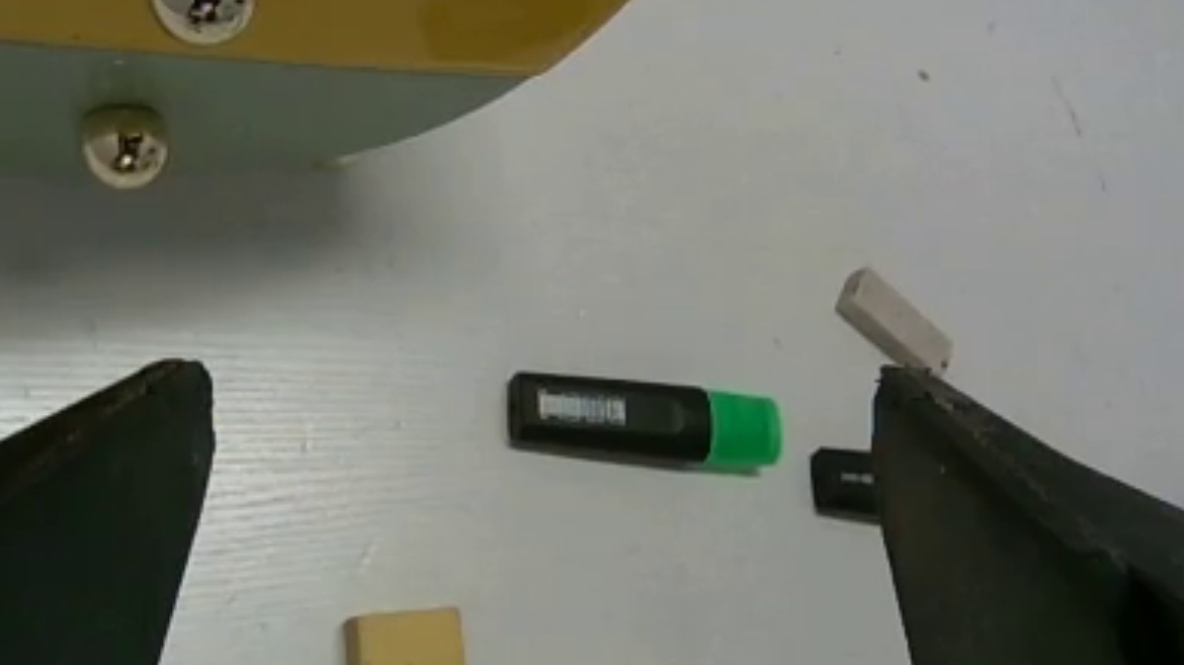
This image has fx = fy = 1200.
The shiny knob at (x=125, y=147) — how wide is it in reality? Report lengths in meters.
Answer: 0.021 metres
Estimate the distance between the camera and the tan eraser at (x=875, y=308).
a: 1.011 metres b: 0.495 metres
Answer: b: 0.495 metres
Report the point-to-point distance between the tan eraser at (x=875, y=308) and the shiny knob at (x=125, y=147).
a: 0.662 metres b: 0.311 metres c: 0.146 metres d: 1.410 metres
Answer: b: 0.311 metres
